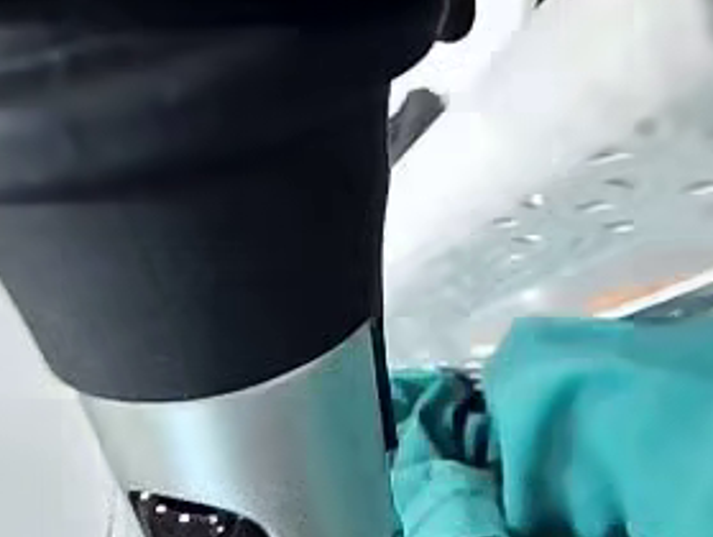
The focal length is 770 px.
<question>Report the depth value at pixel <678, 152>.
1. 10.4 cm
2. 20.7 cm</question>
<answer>1</answer>
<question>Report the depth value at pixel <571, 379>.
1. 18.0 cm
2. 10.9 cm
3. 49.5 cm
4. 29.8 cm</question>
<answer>1</answer>
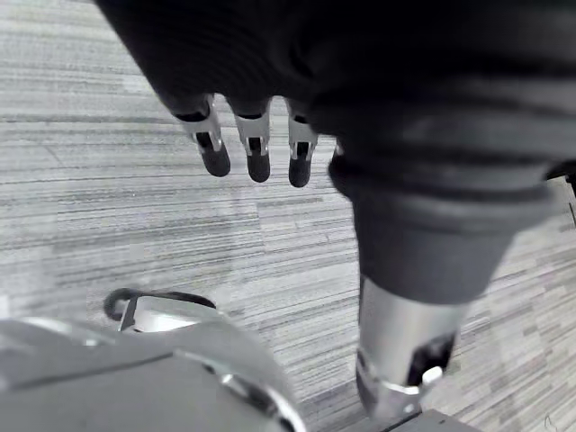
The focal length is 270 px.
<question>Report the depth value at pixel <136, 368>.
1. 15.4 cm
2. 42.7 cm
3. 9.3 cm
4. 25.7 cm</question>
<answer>1</answer>
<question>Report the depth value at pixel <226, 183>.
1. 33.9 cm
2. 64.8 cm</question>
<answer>2</answer>
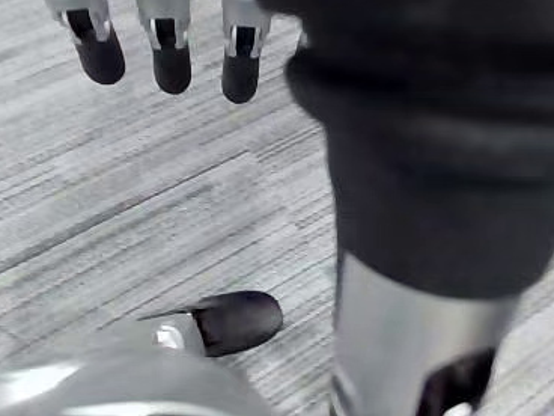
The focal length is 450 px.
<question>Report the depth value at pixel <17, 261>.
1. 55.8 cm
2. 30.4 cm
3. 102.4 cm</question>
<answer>1</answer>
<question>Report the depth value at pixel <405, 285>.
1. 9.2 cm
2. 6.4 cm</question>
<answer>2</answer>
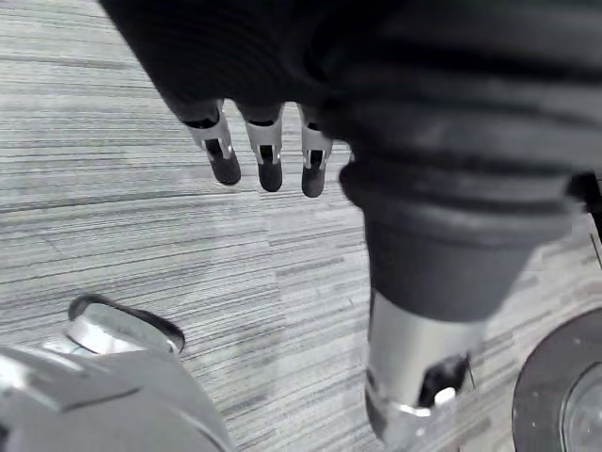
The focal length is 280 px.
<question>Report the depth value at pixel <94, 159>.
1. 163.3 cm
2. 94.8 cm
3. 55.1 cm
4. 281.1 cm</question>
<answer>3</answer>
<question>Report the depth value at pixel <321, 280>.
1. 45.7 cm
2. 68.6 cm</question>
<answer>2</answer>
